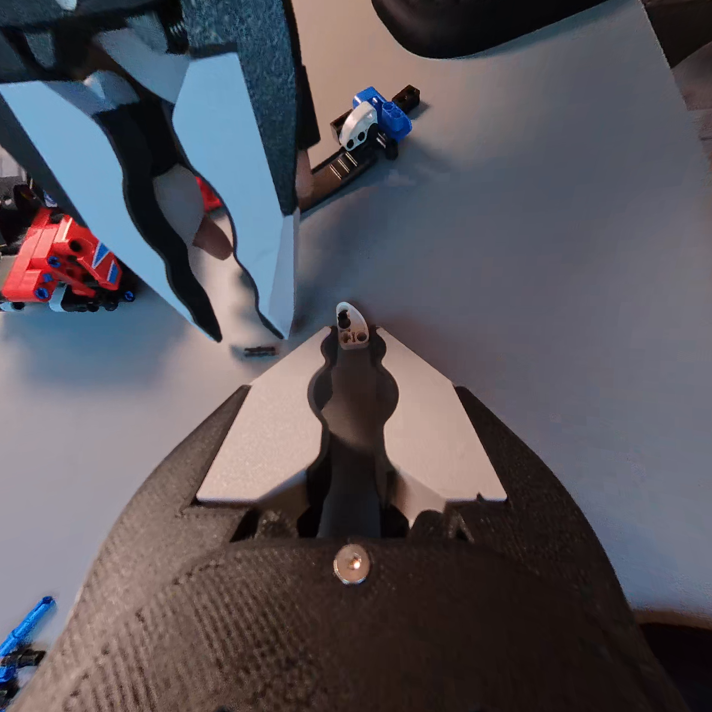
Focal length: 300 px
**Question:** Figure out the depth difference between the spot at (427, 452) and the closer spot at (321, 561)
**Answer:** ~2.4 cm.

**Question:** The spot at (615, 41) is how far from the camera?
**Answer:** ~19.4 cm.

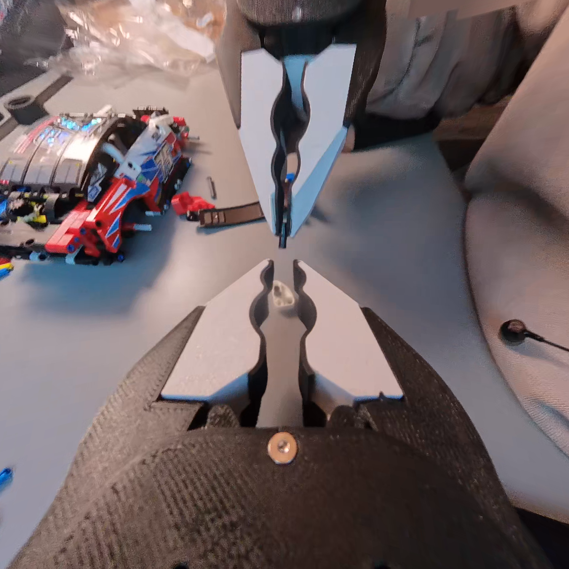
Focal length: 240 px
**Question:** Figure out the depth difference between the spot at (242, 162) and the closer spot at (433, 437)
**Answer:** ~23.1 cm.

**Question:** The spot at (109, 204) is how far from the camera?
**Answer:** ~18.8 cm.

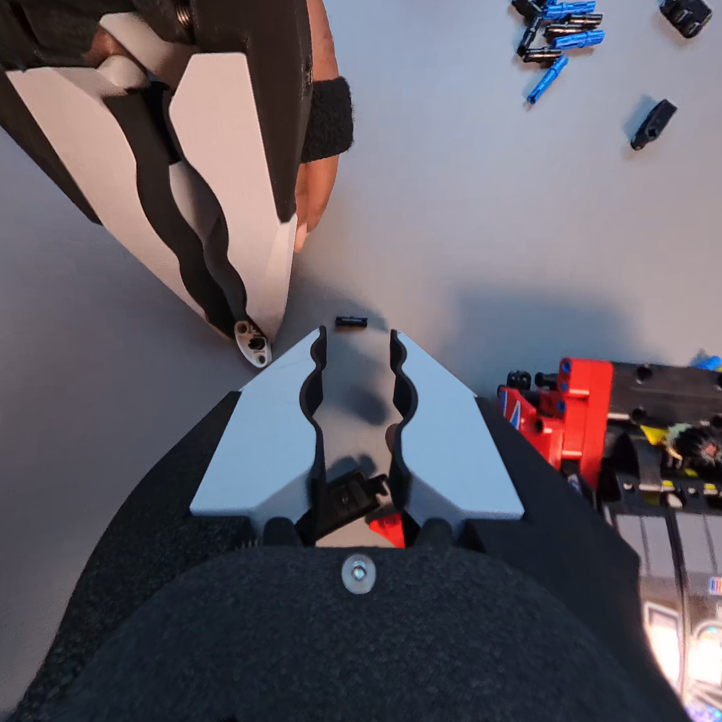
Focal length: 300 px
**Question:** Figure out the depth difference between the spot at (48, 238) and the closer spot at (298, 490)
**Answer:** ~8.4 cm.

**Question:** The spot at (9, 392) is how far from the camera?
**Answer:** ~15.6 cm.

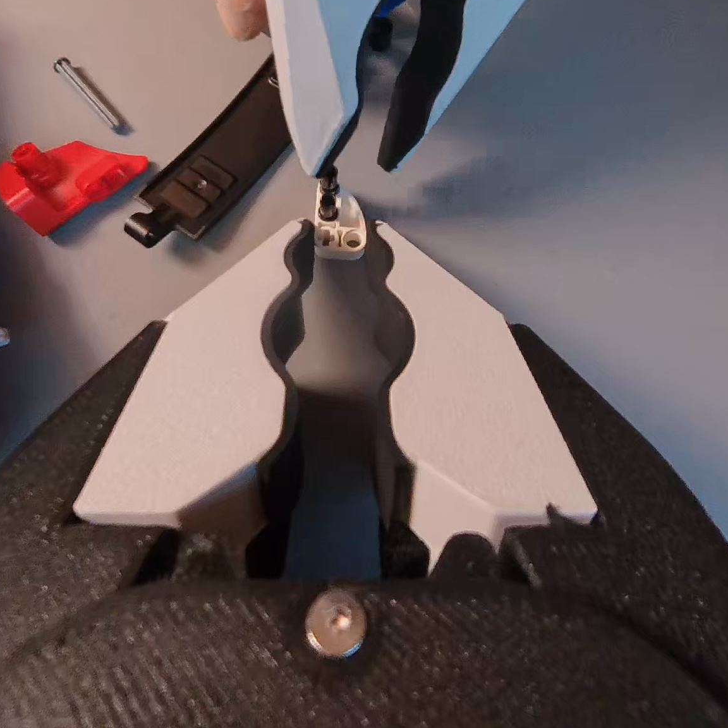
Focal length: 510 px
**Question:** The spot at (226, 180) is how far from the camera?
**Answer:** ~14.8 cm.

